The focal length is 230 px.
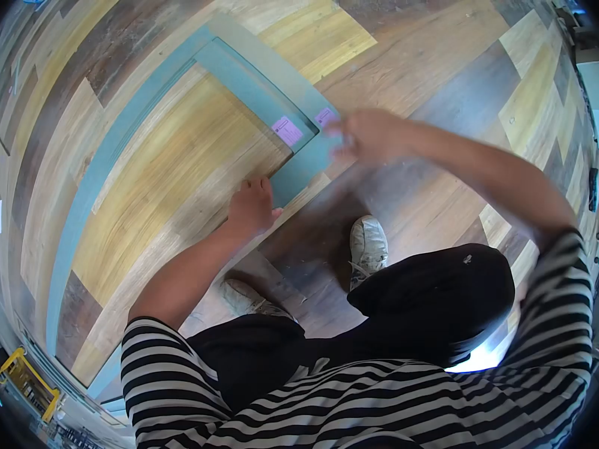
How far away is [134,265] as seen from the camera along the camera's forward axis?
54.1 cm

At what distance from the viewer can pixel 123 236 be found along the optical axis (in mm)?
519

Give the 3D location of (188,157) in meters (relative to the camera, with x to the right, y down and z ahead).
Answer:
(-0.265, -0.157, 0.485)

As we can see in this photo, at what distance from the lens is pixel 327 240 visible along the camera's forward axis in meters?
0.557

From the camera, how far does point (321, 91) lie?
461 mm

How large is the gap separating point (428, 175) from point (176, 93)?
0.684m

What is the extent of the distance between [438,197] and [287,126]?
1.470ft

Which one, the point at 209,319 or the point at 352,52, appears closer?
the point at 352,52

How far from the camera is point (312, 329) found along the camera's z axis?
2.105 ft

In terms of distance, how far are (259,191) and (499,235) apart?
2.809 feet

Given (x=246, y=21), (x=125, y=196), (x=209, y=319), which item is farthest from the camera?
(x=209, y=319)

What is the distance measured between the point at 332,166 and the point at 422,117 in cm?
28.5

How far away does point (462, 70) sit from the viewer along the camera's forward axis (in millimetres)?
444

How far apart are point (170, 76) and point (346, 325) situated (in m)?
0.834

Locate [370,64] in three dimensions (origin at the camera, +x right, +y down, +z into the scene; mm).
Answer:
(179, -393, 450)

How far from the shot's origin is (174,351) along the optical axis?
0.188 meters

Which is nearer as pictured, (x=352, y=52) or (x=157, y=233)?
(x=352, y=52)

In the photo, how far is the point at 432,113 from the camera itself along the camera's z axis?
1.590ft

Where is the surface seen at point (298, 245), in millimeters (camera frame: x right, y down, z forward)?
(-2, 52, 559)

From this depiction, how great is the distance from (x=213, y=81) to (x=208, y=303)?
1.856ft

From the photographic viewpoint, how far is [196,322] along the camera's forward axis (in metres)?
0.593

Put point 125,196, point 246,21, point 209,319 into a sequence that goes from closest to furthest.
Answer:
point 246,21
point 125,196
point 209,319
